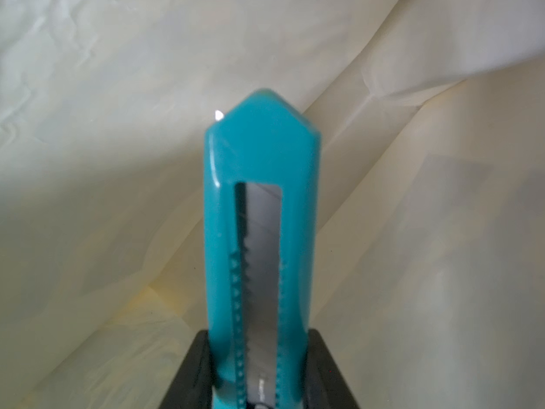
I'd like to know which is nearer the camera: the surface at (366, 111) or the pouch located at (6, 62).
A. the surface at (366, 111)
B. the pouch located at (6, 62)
B
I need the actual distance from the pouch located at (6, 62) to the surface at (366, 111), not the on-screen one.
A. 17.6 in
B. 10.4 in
B
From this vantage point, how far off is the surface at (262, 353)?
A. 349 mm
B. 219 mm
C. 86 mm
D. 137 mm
C
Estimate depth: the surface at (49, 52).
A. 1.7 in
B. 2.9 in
B
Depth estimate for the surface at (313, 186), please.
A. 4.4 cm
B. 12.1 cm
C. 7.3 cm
C
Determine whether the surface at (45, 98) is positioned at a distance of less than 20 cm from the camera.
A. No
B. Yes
B
